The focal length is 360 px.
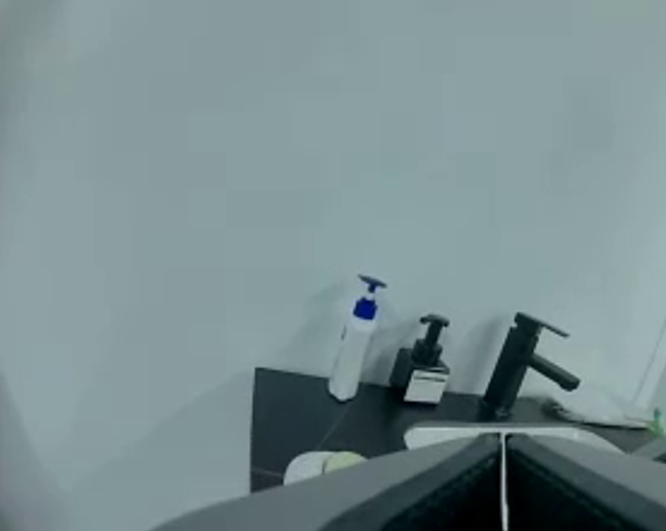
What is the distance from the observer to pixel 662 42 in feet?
1.687

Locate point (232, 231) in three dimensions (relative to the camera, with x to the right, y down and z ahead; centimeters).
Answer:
(-13.4, -4.3, 51.4)

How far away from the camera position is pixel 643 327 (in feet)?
2.186

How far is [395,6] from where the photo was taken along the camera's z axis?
0.471 metres

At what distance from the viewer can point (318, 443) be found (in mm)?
401

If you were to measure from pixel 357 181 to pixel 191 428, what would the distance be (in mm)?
438

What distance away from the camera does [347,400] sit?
1.667ft

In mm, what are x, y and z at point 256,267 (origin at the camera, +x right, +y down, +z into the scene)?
(-104, 3, 527)

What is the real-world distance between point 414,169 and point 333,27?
0.761 ft

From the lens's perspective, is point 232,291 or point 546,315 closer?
point 232,291

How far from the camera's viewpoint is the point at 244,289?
529mm

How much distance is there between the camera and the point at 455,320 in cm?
58.3

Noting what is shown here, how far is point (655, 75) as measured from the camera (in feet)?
1.742

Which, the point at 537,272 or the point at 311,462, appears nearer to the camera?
the point at 311,462

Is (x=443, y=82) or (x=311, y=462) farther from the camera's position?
(x=443, y=82)

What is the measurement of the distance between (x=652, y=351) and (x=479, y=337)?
0.591 m

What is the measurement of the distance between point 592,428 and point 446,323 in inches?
15.26
